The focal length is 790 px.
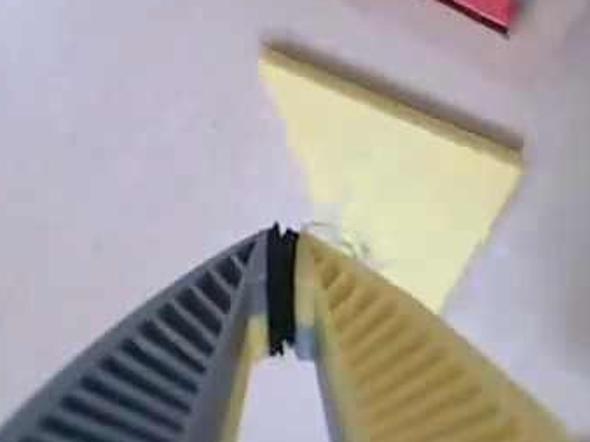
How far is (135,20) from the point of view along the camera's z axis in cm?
18.1

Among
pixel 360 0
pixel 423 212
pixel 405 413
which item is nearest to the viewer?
pixel 405 413

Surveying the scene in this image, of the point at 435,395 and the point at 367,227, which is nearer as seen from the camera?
the point at 435,395

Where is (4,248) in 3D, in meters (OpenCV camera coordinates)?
(-0.076, 0.007, 0.214)

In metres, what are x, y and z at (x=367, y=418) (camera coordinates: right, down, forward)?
(0.008, 0.022, 0.092)

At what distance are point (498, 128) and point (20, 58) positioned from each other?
11.4cm

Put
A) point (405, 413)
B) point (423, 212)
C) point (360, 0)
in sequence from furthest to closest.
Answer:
point (423, 212) > point (360, 0) > point (405, 413)

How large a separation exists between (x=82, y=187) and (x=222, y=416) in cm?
11.4

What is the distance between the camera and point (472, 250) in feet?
0.659

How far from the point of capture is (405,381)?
0.096 meters

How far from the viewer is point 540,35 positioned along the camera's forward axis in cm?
17.3

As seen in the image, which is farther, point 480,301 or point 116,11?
point 480,301

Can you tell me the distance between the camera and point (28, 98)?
0.193m

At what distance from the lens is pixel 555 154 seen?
18.6 centimetres

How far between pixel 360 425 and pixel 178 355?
0.96 inches

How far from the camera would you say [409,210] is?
19.7 centimetres

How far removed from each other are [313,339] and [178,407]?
0.028 meters

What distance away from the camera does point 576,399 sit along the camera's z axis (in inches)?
8.69

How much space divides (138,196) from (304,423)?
8.1 cm

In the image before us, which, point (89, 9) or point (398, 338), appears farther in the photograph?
point (89, 9)

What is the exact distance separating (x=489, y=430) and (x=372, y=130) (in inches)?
4.31

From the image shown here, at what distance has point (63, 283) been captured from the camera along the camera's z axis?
21.7 cm

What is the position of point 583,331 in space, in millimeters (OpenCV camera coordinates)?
(75, 29, 210)
